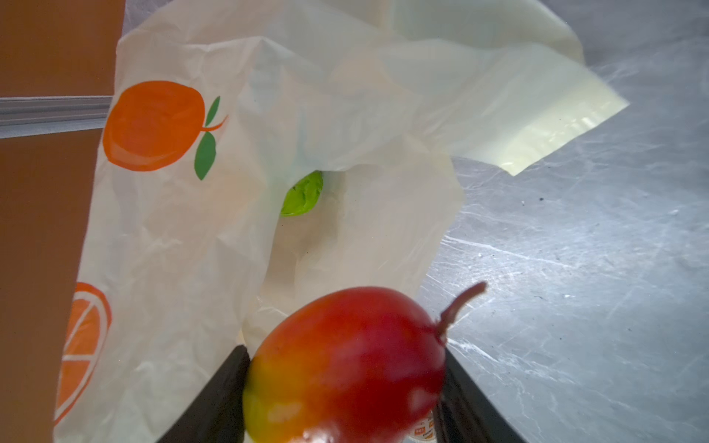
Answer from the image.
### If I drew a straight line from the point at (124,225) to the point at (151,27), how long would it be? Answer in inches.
5.6 inches.

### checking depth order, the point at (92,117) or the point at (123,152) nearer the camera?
The point at (123,152).

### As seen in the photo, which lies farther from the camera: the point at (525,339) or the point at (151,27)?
The point at (525,339).

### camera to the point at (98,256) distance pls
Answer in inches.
4.5 inches.

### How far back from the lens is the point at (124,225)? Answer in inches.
4.7 inches.

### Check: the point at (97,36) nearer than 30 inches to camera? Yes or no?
Yes.

